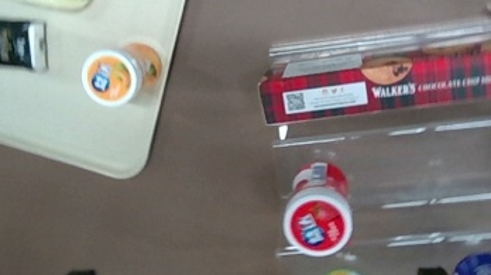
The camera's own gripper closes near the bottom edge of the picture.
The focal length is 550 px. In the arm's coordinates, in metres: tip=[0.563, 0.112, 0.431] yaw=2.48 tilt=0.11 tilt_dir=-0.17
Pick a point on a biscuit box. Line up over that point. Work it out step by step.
Biscuit box: pixel (339, 85)
Where the gripper would land: (322, 81)
Gap right in the picture ≈ 0.014 m
Gap up in the picture ≈ -0.004 m
Picture right, in the arm's axes = (cos(yaw), sin(yaw)) = (cos(2.48), sin(2.48)) = (-0.789, 0.614)
Picture up, in the arm's axes = (-sin(yaw), cos(yaw)) = (-0.614, -0.789)
Move = gap right × picture right + gap up × picture up = 0.014 × (-0.789, 0.614) + (-0.004) × (-0.614, -0.789) = (-0.009, 0.012) m
New position = tip + move = (0.563, 0.112) + (-0.009, 0.012) = (0.554, 0.124) m
Distance to move = √((-0.009)² + 0.012²) = 0.015 m
Lined up before the move (within 0.02 m)? 0.015 < 0.02, so yes
